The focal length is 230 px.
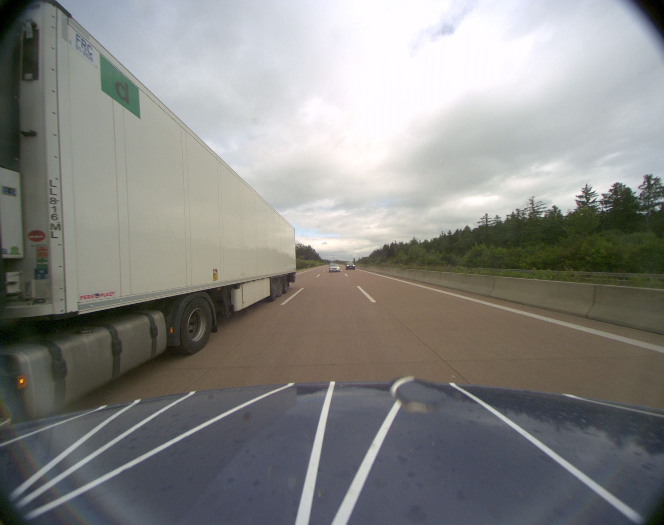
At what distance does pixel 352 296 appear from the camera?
11.0 metres

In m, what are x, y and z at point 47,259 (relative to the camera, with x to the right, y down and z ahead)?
(-2.74, -0.05, 2.23)

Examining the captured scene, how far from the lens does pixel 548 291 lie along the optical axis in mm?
6821

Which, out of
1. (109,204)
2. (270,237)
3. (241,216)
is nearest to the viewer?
(109,204)

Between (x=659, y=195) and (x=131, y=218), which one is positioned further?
(x=659, y=195)

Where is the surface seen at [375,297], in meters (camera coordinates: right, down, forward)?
(1.94, 1.47, 10.65)

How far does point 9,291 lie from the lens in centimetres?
181

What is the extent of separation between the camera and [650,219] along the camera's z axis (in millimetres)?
61857

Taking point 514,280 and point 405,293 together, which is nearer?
point 514,280

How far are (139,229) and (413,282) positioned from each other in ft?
54.2

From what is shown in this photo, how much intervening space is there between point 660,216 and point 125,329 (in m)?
110

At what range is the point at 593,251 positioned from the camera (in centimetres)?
3662

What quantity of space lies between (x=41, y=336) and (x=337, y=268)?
4048cm

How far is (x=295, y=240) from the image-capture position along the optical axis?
50.1 ft

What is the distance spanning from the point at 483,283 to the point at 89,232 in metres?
11.6

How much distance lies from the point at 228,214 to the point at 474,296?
33.1ft

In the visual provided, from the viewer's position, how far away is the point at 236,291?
20.5 feet

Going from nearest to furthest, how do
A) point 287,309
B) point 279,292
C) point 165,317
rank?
point 165,317
point 287,309
point 279,292

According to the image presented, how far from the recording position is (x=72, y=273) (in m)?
2.25

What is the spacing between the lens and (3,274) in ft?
5.88

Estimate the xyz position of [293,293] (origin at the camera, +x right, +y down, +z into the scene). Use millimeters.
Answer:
(-2210, 1595, 13116)

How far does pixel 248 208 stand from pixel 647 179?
4055 inches
